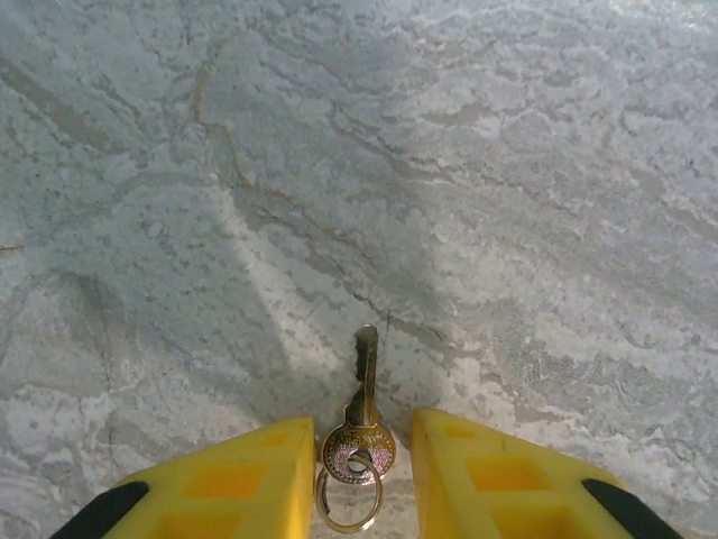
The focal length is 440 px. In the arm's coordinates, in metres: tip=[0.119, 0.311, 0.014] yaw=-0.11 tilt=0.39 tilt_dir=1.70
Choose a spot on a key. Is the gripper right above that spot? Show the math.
Key: pixel (365, 438)
Going straight down, the gripper lands at: (365, 436)
Gap right in the image ≈ 0.000 m
Gap up in the image ≈ 0.000 m
Image right, in the arm's axes = (cos(yaw), sin(yaw)) = (cos(-0.11), sin(-0.11)) = (0.994, -0.110)
Image up, in the arm's axes = (-sin(yaw), cos(yaw)) = (0.110, 0.994)
Move = gap right · image right + gap up · image up = 0.000 · (0.994, -0.110) + 0.000 · (0.110, 0.994) = (0.000, 0.000) m
New position = tip + move = (0.119, 0.311) + (0.000, 0.000) = (0.119, 0.311) m
Distance to move = √(0.000² + 0.000²) = 0.000 m
Lined up (within 0.02 m)? 0.000 < 0.02, so yes
